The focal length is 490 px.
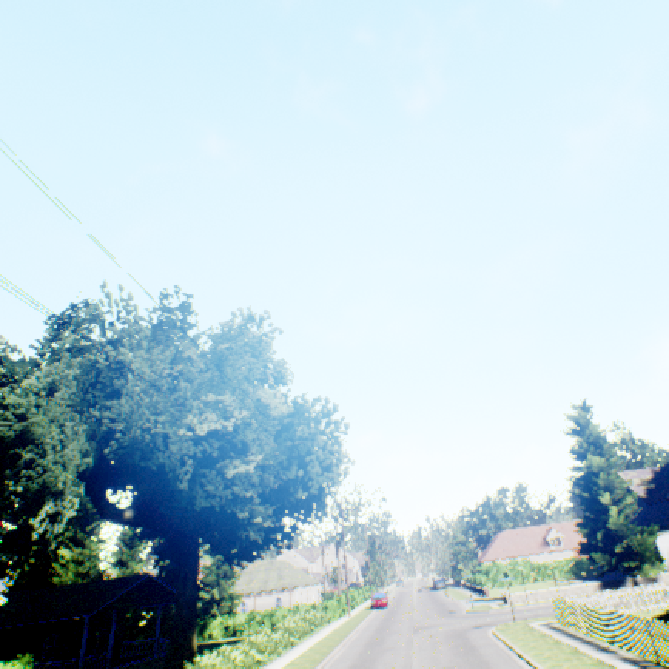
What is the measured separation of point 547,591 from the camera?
3939 cm

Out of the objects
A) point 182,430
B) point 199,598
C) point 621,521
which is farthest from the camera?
point 199,598

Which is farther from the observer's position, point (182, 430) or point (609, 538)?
point (609, 538)

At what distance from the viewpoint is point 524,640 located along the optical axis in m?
22.0

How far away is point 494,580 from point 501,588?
89.2 inches

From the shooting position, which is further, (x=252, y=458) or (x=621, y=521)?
(x=621, y=521)

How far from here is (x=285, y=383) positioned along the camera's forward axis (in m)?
42.3

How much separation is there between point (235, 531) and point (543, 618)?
18540 millimetres

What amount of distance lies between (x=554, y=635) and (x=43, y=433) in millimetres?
27150

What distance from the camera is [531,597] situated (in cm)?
3943

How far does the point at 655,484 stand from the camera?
54.3 m

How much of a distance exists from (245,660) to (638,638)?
1789 cm

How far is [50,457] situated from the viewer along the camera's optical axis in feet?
82.6

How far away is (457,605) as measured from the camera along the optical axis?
47.2 m

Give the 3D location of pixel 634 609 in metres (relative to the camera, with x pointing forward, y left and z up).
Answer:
(25.39, -16.43, -15.12)

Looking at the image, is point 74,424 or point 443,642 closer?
point 443,642

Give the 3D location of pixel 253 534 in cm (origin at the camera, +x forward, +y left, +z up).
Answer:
(2772, 414, -1088)

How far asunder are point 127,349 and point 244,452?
9296mm

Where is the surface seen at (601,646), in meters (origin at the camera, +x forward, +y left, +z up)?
(18.10, -10.35, -12.08)

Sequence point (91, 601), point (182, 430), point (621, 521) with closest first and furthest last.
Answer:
point (182, 430) → point (91, 601) → point (621, 521)

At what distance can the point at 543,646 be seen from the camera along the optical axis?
19899 mm

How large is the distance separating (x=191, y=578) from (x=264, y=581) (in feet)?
164

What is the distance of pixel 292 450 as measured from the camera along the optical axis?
102ft
